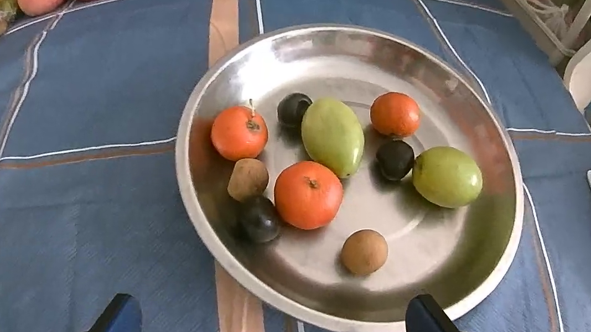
- A puck slides from the steel plate at x=444, y=99 horizontally toward the right border of the image. Will it go over the image's central vertical line?
= no
- Sweeping a sheet leftward across the whole view, which ends up covered last: the plum at x=259, y=219 or the little brown ball at x=363, y=252?
= the plum
- If a gripper meant to grasp the rightmost of the little brown ball at x=363, y=252 or the plum at x=259, y=219 in the image slipped onto the other one, which did it end up grasping?
= the plum
- If the image were rotated a full 360 degrees, which side would the steel plate at x=444, y=99 be on, right or left?
= right
